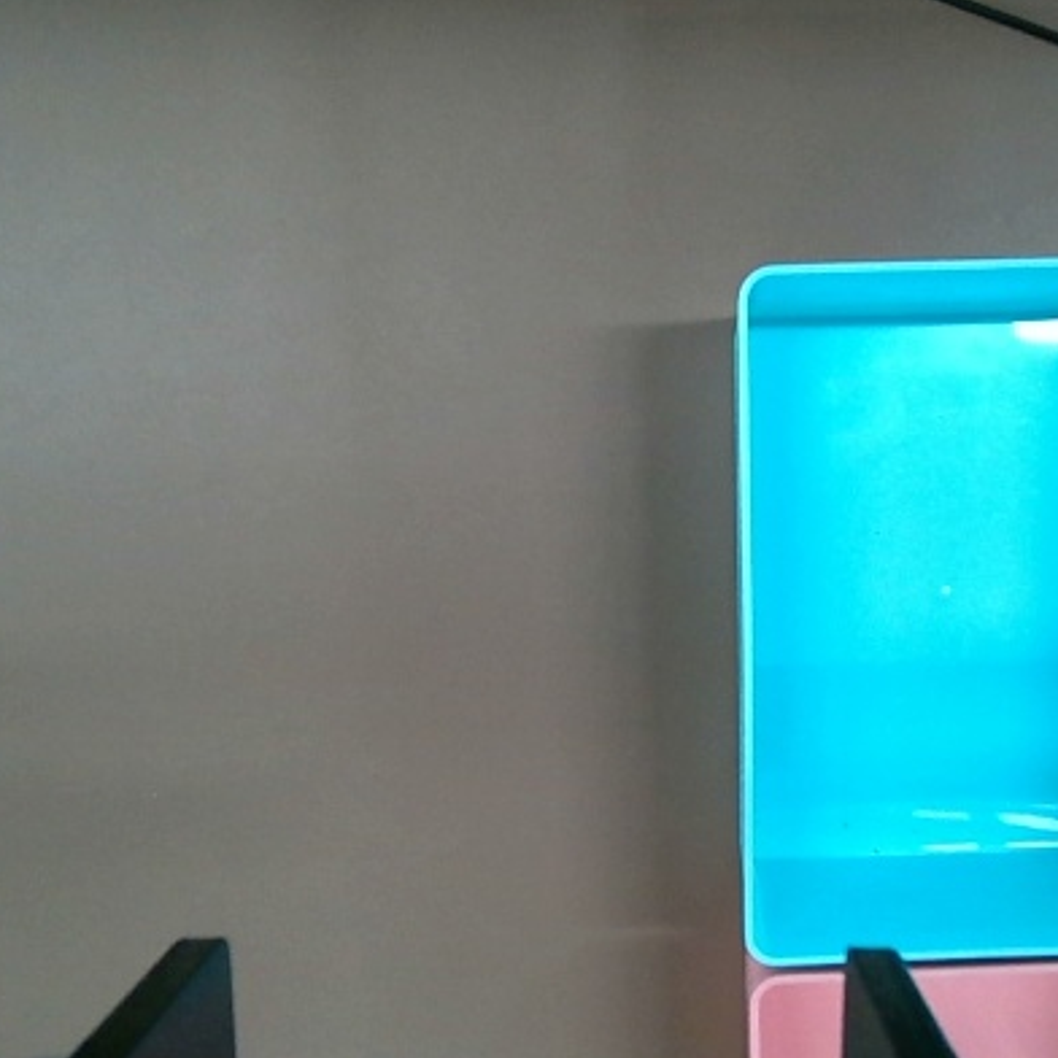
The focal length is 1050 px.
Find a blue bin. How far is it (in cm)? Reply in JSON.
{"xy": [1008, 516], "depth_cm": 55.7}
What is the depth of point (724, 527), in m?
0.56
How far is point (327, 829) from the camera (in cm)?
58.1
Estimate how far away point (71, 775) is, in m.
0.58
